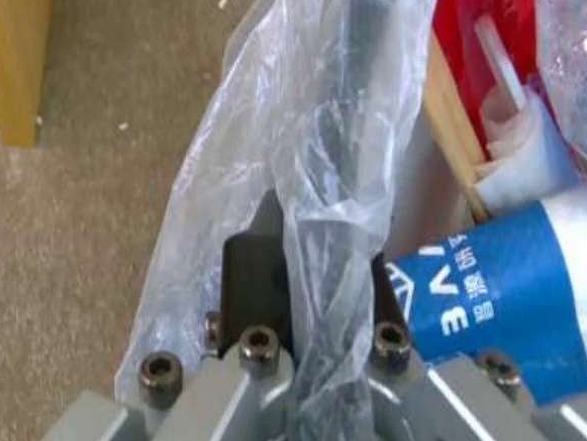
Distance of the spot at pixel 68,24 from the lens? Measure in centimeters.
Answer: The depth is 44.8 centimeters.
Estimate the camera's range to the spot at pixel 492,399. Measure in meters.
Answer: 0.086 meters from the camera.
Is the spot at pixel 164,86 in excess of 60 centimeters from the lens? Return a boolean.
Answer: False
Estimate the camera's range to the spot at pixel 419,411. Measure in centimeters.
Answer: Its depth is about 9.4 centimeters.
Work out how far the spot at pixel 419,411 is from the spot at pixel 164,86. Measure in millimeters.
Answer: Around 415 millimeters.
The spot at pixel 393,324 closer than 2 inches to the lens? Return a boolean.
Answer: False
